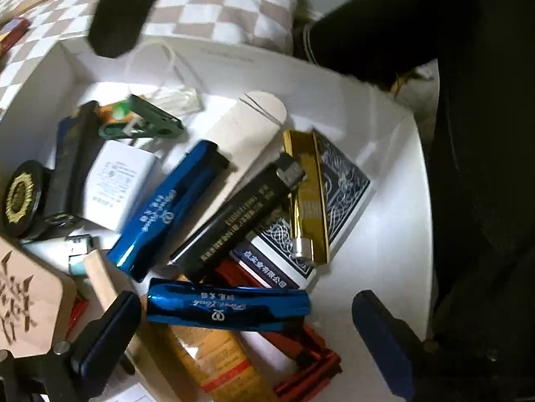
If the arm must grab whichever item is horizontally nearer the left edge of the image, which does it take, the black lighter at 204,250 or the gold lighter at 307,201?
the black lighter

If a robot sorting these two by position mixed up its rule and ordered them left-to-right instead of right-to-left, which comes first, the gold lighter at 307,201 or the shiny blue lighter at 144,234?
the shiny blue lighter

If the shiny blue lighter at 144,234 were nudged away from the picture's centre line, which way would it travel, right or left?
left

